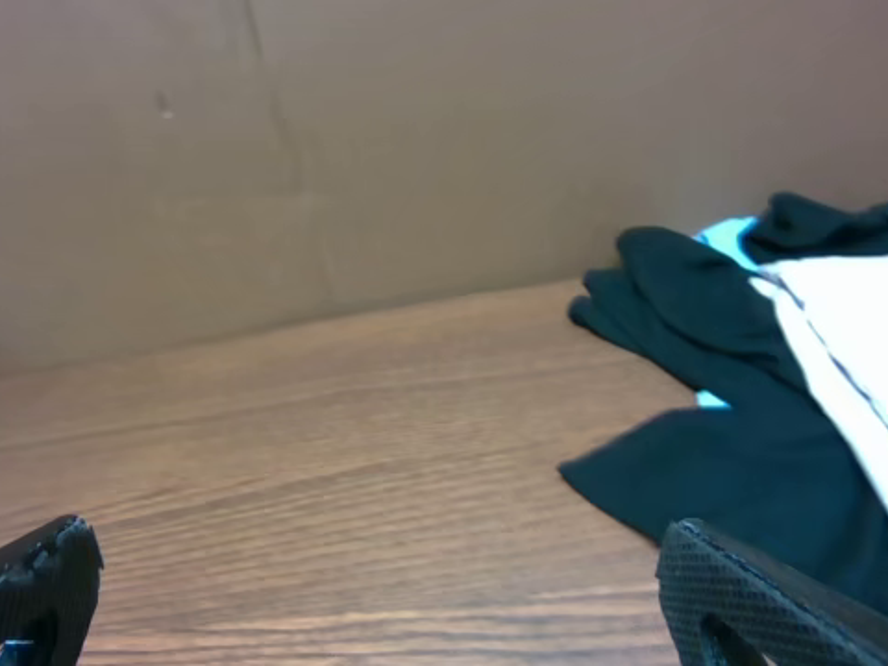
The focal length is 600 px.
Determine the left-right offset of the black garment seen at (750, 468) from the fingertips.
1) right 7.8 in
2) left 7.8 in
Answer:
1)
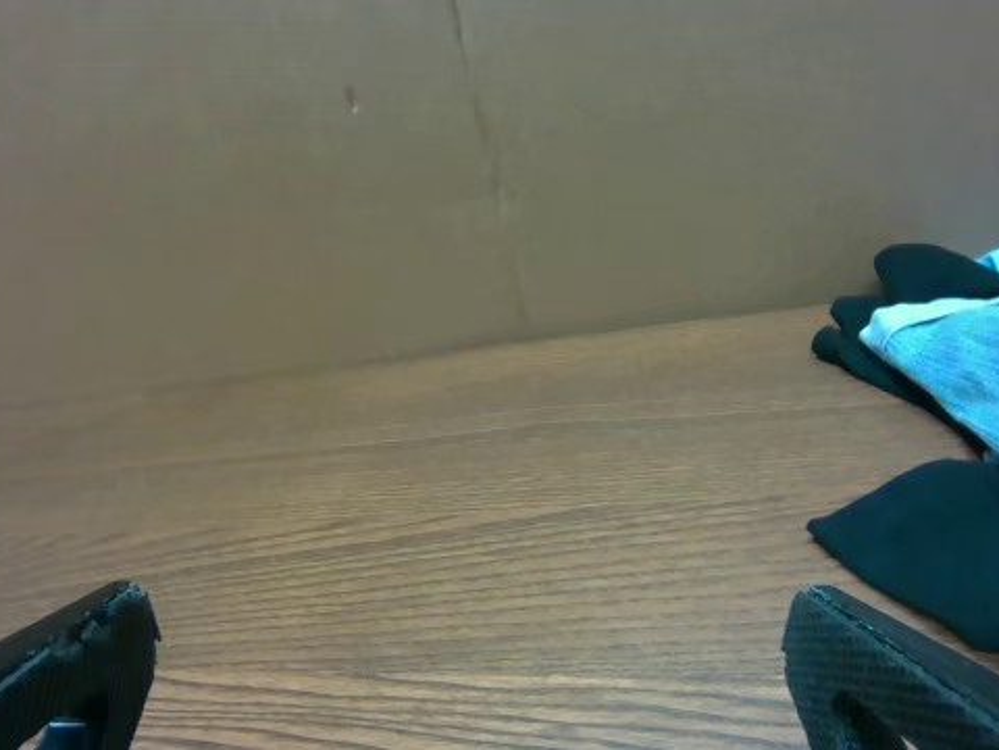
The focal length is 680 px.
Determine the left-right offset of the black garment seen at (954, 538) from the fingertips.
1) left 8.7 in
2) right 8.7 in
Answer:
2)
